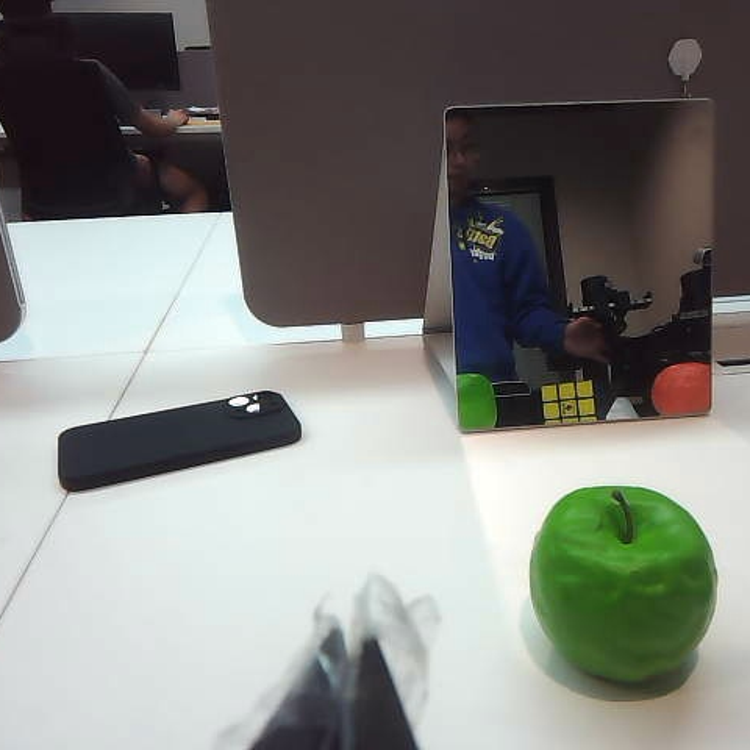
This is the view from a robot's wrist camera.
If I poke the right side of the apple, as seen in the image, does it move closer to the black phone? Yes
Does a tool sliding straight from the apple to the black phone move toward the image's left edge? Yes
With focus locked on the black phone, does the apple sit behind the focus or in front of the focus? In front of the focus
